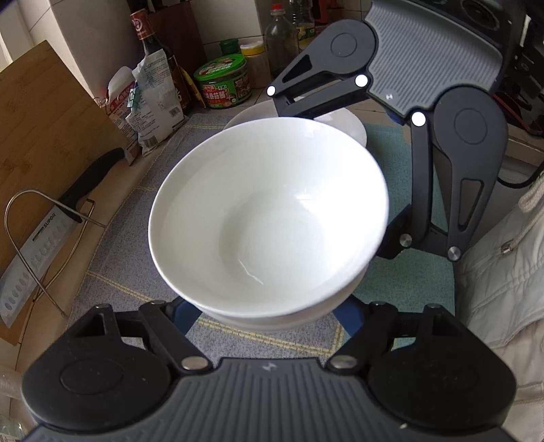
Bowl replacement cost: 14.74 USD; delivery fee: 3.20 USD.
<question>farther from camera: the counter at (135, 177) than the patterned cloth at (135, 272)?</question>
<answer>yes</answer>
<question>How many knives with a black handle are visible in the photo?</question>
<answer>One knife</answer>
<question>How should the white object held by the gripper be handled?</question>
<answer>The white bowl should be held steadily and set down gently so that it does not fall or chip.</answer>
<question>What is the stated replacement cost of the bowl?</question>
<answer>The stated replacement cost of the bowl is 14.74 USD.</answer>
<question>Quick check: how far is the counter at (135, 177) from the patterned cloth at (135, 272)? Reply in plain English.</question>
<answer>approx 0.181 m</answer>
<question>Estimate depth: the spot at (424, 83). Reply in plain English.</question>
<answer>I'd estimate 0.096 m.</answer>
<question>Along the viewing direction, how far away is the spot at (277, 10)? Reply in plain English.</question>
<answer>Maybe 0.355 m.</answer>
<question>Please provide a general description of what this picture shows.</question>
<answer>A black and grey gripper holds a white bowl above a grey and teal cloth, with a knife, a wooden board, bottles, a jar and another white dish nearby.</answer>
